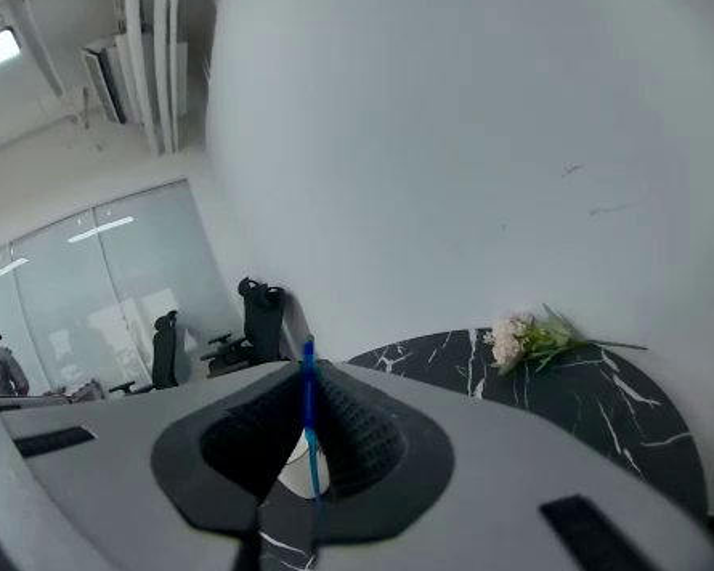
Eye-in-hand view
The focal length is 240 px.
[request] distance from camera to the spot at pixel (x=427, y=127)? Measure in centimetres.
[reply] 47.6 centimetres
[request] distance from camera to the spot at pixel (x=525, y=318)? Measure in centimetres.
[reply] 47.4 centimetres
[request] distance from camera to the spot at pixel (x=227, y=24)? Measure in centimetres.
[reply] 78.4 centimetres
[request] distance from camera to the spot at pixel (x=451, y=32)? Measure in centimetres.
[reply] 31.9 centimetres
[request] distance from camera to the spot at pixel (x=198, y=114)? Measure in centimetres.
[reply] 203.5 centimetres
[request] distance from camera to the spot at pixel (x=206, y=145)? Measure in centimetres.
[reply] 205.8 centimetres
